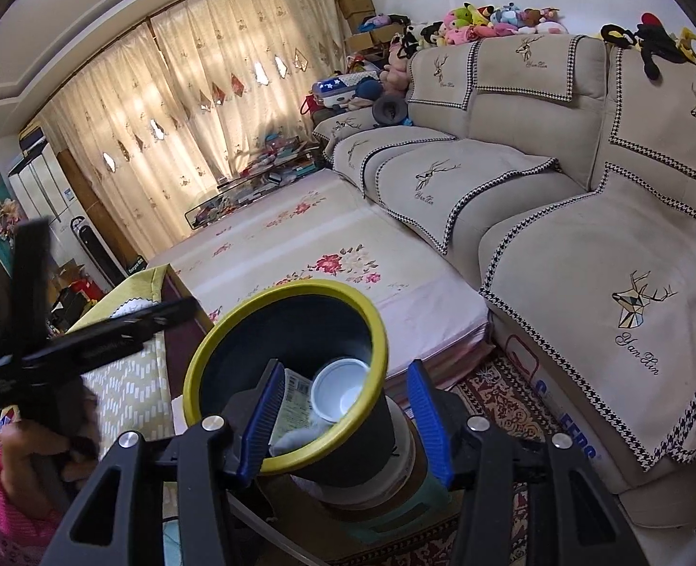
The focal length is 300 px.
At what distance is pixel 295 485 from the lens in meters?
0.76

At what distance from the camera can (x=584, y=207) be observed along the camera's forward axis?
0.58 metres

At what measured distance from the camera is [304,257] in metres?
1.36

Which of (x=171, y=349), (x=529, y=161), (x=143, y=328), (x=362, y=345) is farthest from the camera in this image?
(x=529, y=161)

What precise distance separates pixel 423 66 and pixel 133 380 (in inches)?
78.89

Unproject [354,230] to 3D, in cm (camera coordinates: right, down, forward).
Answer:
(3.1, -24.7, 139.1)

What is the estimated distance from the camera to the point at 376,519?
0.41m

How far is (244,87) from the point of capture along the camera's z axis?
2.10 metres

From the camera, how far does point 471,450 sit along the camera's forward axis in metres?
0.07

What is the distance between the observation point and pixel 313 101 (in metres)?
2.19

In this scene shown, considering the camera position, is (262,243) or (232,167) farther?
(232,167)

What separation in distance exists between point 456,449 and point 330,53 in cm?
297.9

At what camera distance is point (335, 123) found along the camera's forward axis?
1812 mm

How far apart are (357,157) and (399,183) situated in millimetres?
489

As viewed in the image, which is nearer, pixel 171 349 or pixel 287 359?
pixel 287 359

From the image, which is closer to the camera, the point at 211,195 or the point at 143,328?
the point at 143,328

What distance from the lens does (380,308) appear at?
96.1cm

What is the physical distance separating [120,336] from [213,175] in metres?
2.85

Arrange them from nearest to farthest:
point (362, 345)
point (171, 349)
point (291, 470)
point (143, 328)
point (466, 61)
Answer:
point (143, 328), point (291, 470), point (362, 345), point (171, 349), point (466, 61)

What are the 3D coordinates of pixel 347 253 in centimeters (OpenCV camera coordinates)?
(-0.3, -12.6, 126.1)

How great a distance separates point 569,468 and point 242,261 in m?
1.63

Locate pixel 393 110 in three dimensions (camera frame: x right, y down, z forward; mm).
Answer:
(310, -1168, 1733)

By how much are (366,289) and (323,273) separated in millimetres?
241
